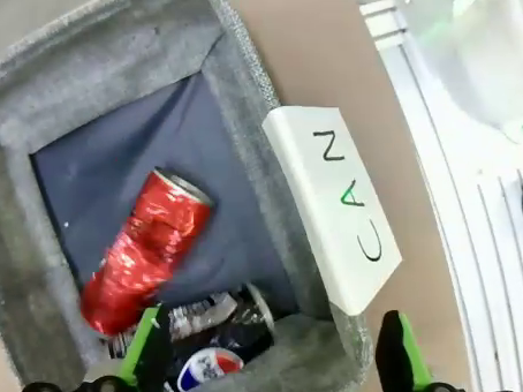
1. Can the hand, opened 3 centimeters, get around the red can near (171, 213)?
nope
